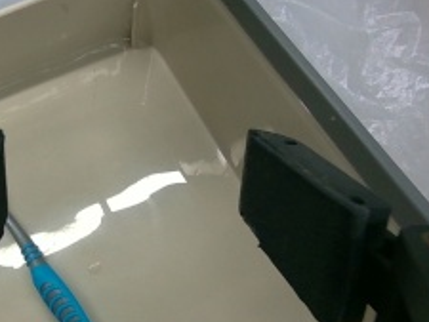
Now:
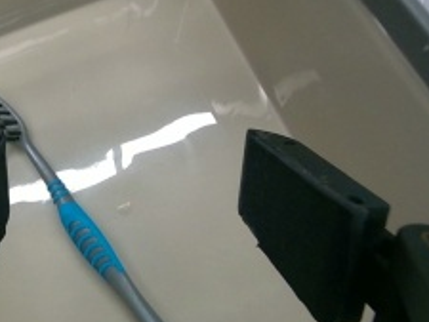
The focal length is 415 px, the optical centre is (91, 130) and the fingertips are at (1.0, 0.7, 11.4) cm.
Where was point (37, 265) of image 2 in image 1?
out of view
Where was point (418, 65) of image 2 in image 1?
[330, 132]
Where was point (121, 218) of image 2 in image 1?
[91, 277]
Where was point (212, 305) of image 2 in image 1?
out of view
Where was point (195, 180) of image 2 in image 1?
[161, 237]
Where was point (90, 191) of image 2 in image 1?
[61, 253]
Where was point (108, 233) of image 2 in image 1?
[78, 293]
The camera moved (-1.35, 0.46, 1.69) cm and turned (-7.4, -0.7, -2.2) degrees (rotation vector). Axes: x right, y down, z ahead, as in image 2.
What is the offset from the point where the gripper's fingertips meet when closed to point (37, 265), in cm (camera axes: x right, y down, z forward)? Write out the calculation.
Match in image 1: out of view, so can't triangulate
Depth by eye ≈ 18.7 cm
Right of the camera = (x - centre x) * depth / focal length = (37 - 91) * 18.7 / 415 = -2.4 cm
Down from the camera = (y - centre y) * depth / focal length = (265 - 130) * 18.7 / 415 = 6.1 cm
From the fingertips = (right, down, depth) - fingertips = (-2.4, 6.1, 18.7) - (1.0, 0.7, 11.4) = (-3.4, 5.4, 7.3) cm
Between the fingers? no
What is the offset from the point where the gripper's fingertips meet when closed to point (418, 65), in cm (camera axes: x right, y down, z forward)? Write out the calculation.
Match in image 1: (330, 132)
Lens distortion: small
With the camera's turn undone = (330, 132) rotated by (7.4, 0.7, 2.2) degrees = (339, 87)
Shift in x = 339 - 418 = -79 px
Pixels from centre = 339 - 91 = 248 px
Depth = (focal length * move right - pixels from centre * move ahead) / shift = (415 * (-1.35) - 248 * 1.69) / (-79) = (-560.25 - 419.12) / (-79) = -979.37 / (-79) = 12.4 cm
Right of the camera = (x - centre x) * depth / focal length = (418 - 91) * 12.4 / 415 = 9.8 cm
Down from the camera = (y - centre y) * depth / focal length = (65 - 130) * 12.4 / 415 = -1.9 cm
From the fingertips = (right, down, depth) - fingertips = (9.8, -1.9, 12.4) - (1.0, 0.7, 11.4) = (8.8, -2.6, 1.0) cm
Between the fingers? no
